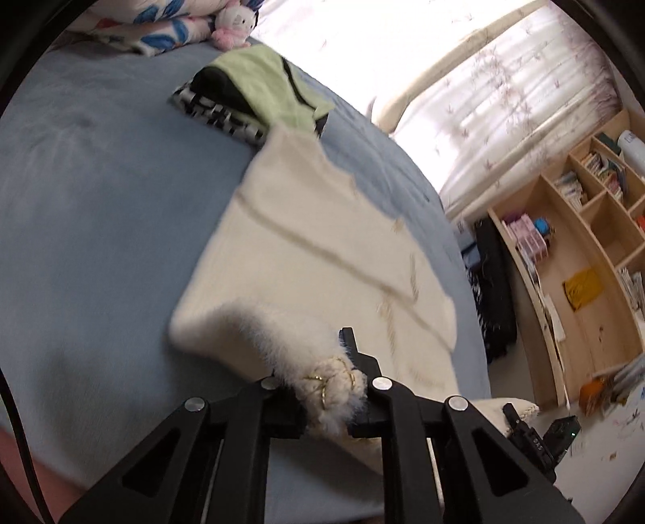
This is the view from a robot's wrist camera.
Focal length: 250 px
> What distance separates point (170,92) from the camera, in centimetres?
29.3
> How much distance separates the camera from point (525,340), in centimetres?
94.3
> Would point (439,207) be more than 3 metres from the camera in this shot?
no
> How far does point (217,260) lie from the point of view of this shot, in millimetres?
221
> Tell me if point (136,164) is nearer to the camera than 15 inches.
yes
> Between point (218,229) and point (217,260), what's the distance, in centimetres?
4.0
